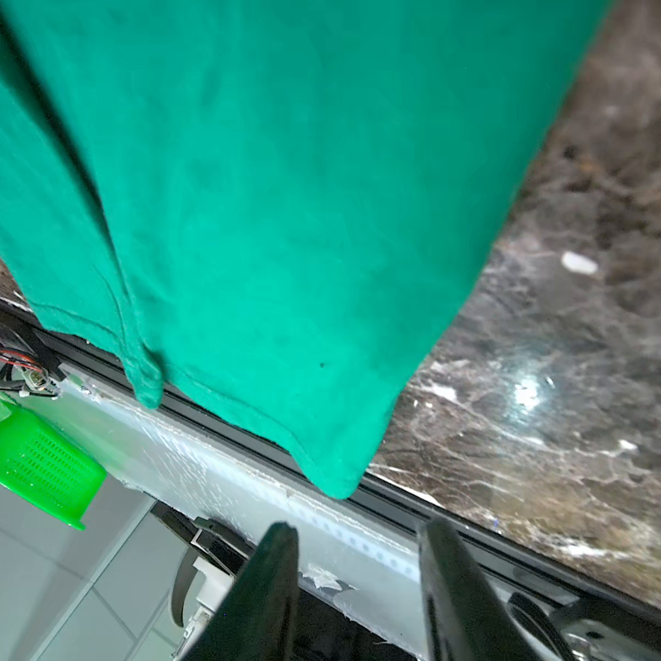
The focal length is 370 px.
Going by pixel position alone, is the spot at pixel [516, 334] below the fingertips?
no
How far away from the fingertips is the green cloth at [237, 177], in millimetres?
90 millimetres
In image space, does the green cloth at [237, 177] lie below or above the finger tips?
above
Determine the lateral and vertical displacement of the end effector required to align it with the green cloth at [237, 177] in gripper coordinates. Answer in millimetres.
left by 30 millimetres, then up by 78 millimetres
